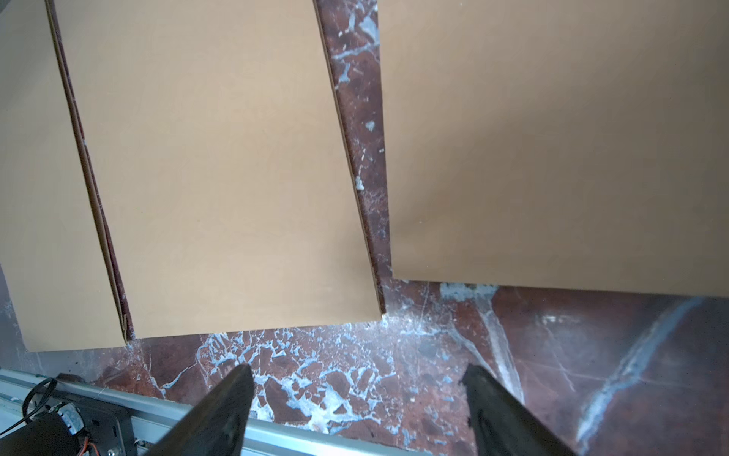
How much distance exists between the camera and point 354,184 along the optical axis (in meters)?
0.146

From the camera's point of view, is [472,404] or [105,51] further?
[105,51]

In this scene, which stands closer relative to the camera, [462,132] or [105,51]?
[462,132]

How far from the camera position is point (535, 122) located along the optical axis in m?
0.110

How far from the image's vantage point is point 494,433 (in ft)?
0.255

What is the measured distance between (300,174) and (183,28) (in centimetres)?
13.6

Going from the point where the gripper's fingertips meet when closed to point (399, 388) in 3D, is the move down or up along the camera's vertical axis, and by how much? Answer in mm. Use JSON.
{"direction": "down", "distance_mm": 34}

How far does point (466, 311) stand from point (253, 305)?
0.456 ft

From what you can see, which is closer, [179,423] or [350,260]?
[179,423]

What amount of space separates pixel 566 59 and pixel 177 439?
17.6 centimetres

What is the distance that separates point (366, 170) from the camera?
14.3cm

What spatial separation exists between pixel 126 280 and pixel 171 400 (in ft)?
0.363

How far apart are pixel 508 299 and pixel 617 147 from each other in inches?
2.81

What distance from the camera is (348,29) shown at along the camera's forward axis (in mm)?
138

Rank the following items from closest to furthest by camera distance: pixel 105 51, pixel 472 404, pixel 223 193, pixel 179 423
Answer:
pixel 179 423
pixel 472 404
pixel 223 193
pixel 105 51

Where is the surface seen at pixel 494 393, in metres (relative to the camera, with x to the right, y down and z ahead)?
(0.042, 0.046, 0.077)

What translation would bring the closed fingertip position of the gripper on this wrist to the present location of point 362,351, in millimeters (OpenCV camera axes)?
(3, 18, 59)

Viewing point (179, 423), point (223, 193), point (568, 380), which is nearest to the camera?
point (179, 423)

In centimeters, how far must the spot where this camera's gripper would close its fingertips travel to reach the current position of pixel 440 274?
6.2

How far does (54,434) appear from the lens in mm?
260

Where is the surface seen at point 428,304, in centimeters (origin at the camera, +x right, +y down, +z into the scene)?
(3.9, 3.8, 13.7)

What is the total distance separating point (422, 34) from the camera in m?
0.123

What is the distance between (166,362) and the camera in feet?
0.754

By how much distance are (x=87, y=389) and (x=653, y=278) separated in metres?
0.488

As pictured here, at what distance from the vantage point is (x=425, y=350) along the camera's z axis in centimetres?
14.0

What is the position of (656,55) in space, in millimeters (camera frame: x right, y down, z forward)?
(110, -60, 94)

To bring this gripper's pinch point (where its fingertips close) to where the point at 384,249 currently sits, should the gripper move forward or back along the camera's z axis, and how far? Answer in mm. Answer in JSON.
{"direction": "forward", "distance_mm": 49}
